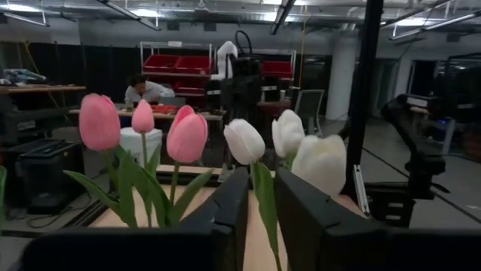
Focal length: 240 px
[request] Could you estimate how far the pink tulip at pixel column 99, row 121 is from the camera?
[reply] That's 8.0 inches.
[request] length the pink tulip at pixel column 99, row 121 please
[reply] It's 1.9 inches long.
